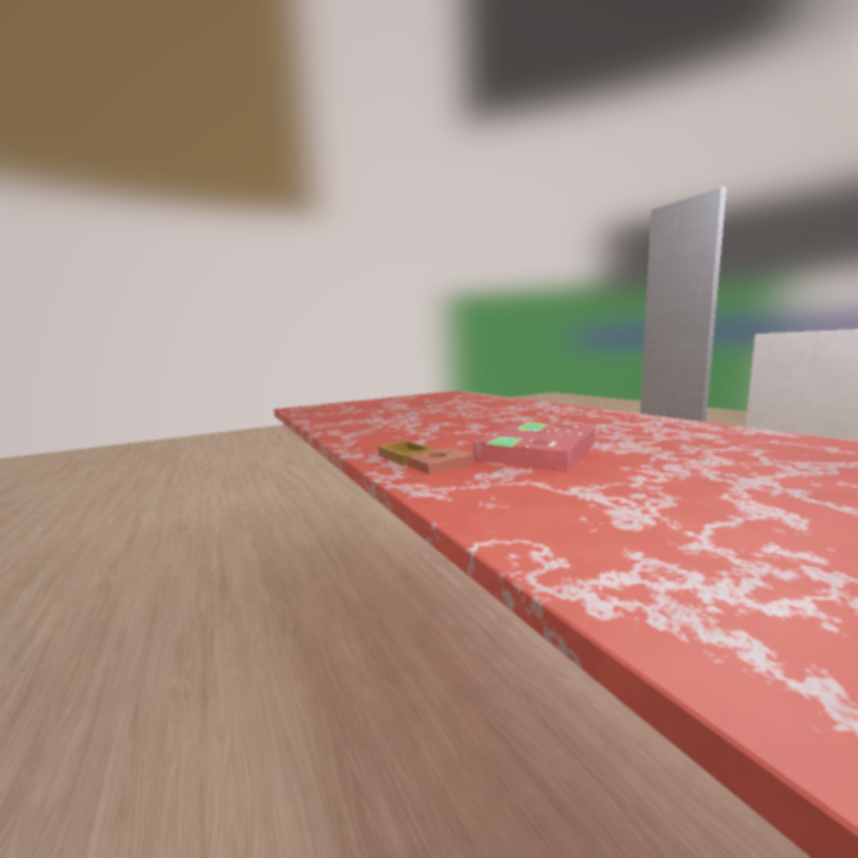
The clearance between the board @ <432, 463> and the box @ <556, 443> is 0.014 metres.
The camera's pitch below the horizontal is 11 deg.
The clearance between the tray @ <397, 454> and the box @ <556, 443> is 0.068 metres.
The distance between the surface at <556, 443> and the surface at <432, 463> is 0.203 metres.
